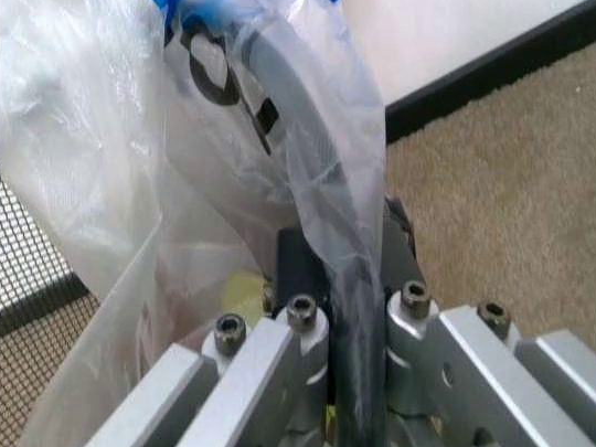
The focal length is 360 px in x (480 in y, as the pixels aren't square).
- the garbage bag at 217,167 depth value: 14.1cm
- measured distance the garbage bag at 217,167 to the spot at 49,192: 7.2cm
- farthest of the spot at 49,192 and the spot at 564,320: the spot at 564,320
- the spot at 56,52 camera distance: 14.0cm
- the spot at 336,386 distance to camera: 9.6cm
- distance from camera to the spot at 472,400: 7.1cm
